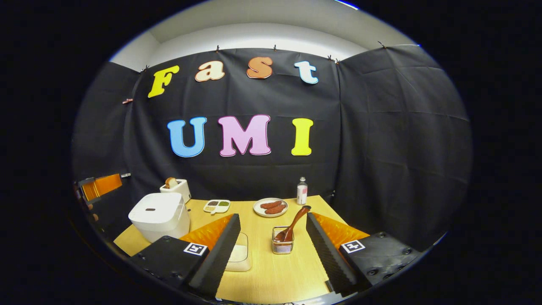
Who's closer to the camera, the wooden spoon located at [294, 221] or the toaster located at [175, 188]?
The wooden spoon
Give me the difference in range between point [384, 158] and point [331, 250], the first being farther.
Around 62 cm
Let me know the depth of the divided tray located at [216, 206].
Around 75 cm
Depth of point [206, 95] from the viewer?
Around 82 cm
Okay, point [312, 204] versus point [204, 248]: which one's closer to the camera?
Point [204, 248]
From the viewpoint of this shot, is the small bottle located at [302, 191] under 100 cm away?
Yes
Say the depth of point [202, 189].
Around 91 cm
